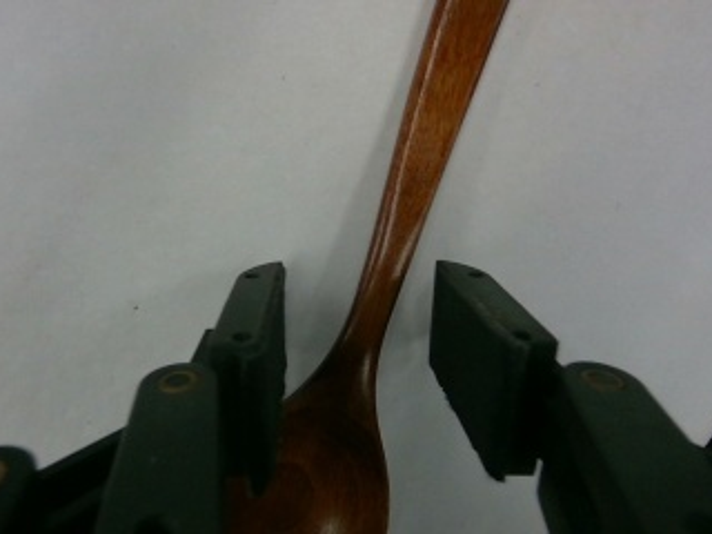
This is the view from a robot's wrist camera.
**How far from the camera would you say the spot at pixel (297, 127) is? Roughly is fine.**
Somewhere near 4 inches.

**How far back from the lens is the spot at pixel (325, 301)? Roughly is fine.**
Maybe 4 inches.

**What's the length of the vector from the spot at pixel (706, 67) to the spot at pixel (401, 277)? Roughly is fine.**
My estimate is 4 inches.

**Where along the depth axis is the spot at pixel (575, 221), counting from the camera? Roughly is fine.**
5 inches from the camera.

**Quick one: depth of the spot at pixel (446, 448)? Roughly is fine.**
5 inches or so.

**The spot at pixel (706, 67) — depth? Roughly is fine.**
I'd estimate 5 inches.

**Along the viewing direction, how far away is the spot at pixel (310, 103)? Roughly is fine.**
It's roughly 4 inches from the lens.

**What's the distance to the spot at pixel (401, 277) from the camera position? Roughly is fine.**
The depth is 4 inches.

